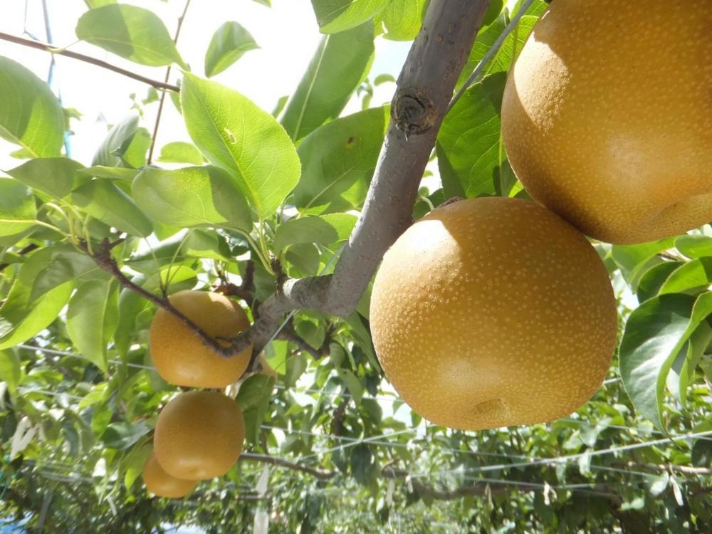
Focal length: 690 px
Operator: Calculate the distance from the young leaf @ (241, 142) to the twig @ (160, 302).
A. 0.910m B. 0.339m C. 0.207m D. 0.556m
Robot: C
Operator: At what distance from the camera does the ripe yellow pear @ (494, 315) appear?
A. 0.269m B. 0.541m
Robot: A
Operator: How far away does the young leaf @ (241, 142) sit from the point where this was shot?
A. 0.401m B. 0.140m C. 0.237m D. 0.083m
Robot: A
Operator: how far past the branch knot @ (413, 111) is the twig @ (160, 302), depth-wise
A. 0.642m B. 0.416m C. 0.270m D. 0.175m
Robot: C
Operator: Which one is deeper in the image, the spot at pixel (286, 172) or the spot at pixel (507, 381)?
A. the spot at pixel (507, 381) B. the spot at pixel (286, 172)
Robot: B
